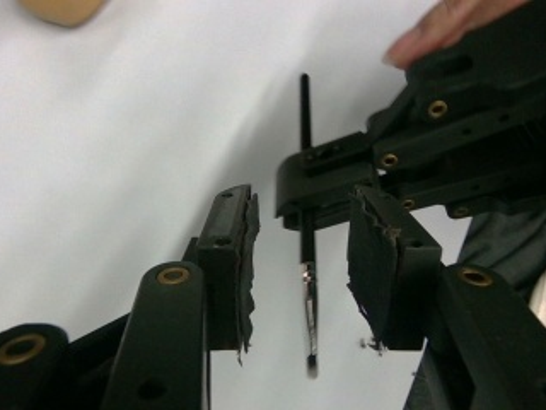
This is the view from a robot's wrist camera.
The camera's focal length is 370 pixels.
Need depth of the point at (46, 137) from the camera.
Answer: 9.8 in.
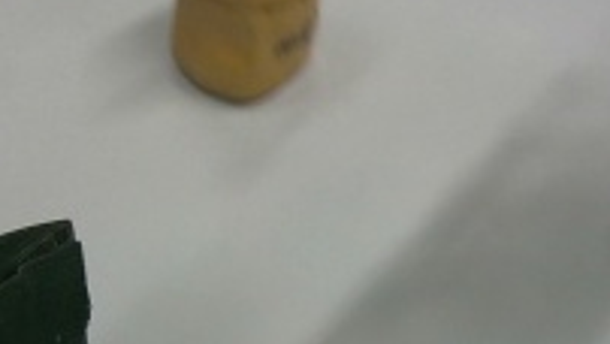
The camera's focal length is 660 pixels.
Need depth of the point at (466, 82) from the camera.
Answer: 16.0 in.
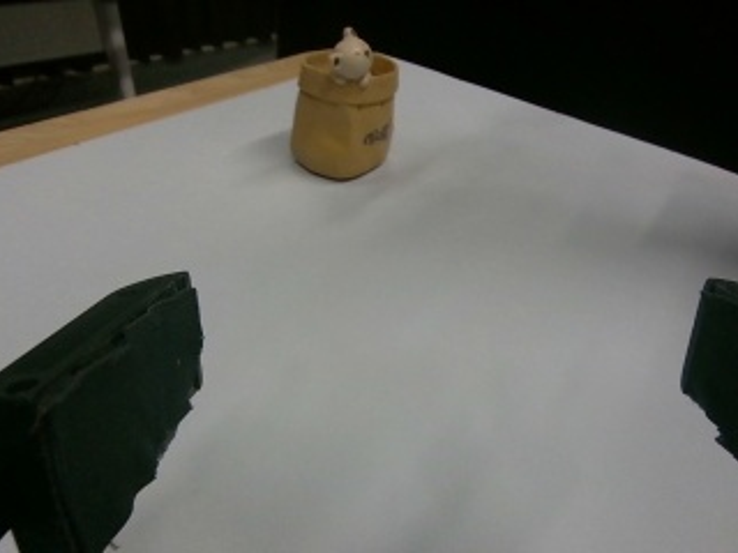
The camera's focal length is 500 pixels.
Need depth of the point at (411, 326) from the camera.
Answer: 11.0 in.
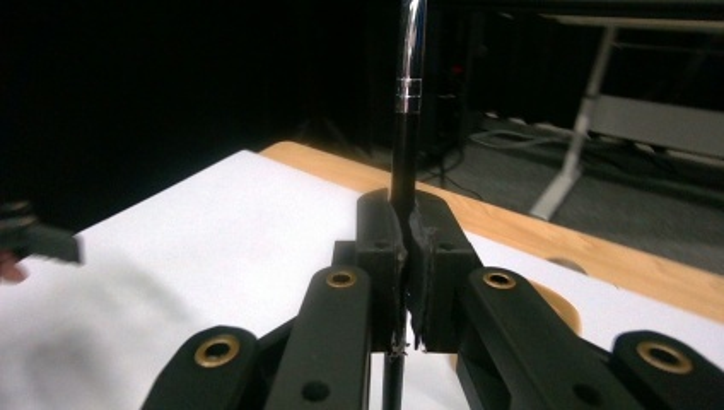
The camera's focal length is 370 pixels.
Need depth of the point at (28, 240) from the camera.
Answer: 10.9 in.
